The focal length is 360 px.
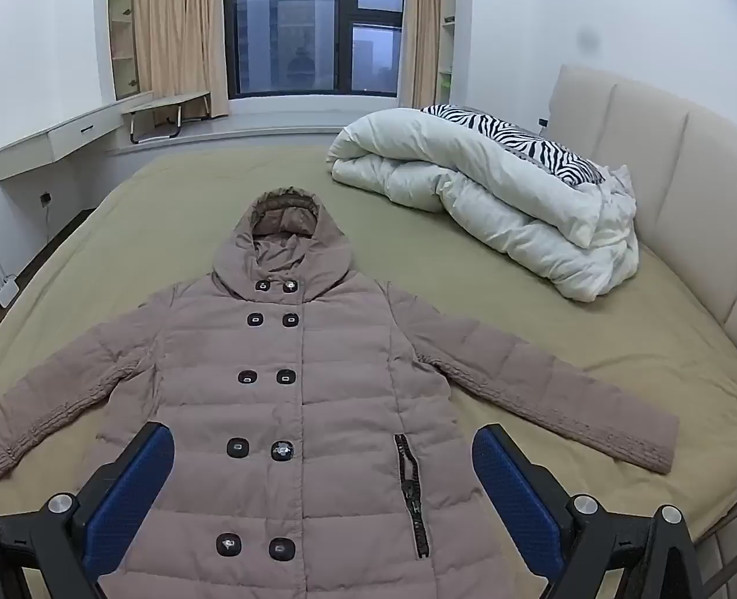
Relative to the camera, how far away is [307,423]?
1.371 ft

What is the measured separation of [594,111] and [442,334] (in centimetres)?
139.4

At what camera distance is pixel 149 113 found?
2.113 meters

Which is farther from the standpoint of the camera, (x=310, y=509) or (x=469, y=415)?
(x=469, y=415)

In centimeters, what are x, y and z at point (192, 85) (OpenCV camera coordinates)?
(-144.2, -188.2, 243.0)

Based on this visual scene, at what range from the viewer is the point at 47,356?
45.0 centimetres

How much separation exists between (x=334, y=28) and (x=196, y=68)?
120.5cm

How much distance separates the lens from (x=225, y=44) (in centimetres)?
230.4

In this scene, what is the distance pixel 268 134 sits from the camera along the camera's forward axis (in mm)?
2111

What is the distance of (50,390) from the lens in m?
0.391

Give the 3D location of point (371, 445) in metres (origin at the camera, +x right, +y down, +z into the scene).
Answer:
(0.005, 0.172, 0.403)

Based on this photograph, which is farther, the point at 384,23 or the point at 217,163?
the point at 384,23

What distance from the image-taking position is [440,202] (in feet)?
3.225

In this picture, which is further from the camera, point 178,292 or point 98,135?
point 98,135

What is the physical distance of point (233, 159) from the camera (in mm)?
1384

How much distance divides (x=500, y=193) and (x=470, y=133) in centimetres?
19.0

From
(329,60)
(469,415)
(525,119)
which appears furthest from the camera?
(329,60)

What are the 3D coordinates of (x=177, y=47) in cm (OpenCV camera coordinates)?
(-152.3, -218.2, 216.9)

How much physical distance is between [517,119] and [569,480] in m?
2.316

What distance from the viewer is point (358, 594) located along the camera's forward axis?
0.261m

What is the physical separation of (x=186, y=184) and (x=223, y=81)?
2008mm

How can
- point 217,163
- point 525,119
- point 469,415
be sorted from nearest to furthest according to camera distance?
1. point 469,415
2. point 217,163
3. point 525,119

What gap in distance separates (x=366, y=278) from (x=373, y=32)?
9.383ft
